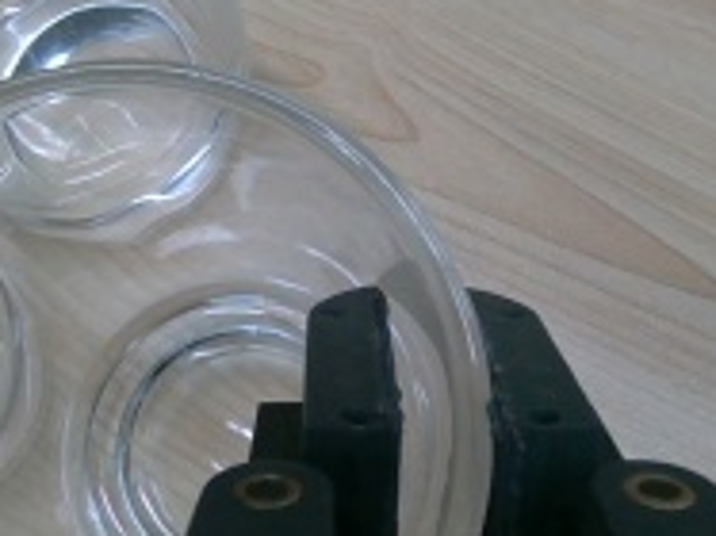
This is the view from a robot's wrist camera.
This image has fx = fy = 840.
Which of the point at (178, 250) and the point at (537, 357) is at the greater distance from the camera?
The point at (178, 250) is the more distant one.
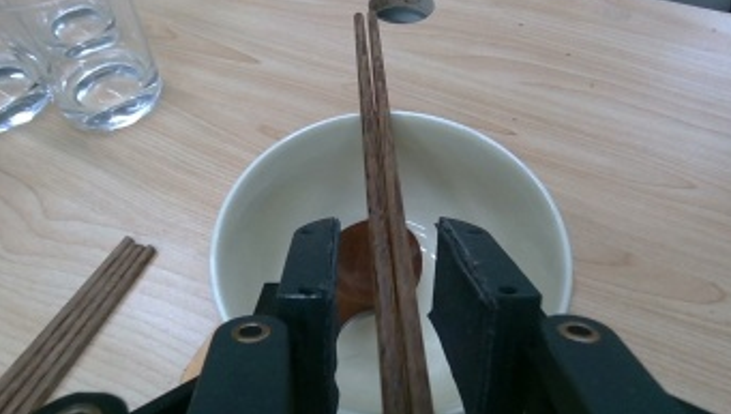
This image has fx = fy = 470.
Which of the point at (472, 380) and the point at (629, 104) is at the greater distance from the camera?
The point at (629, 104) is the more distant one.
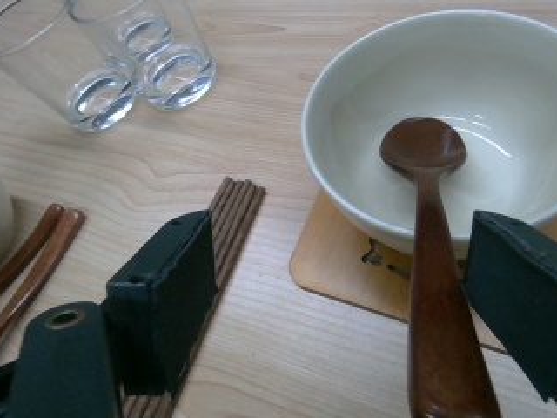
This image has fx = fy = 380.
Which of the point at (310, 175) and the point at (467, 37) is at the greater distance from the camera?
The point at (310, 175) is the more distant one.
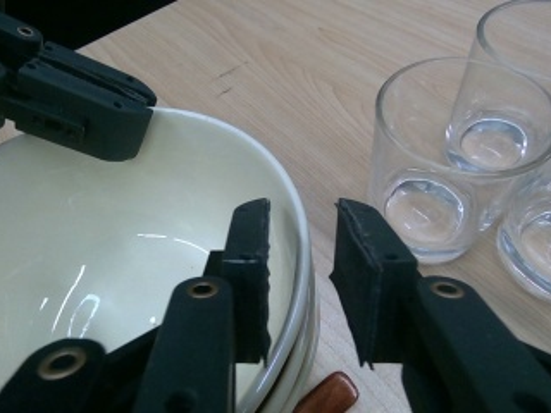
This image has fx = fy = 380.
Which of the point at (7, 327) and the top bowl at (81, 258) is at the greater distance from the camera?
The top bowl at (81, 258) is the more distant one.
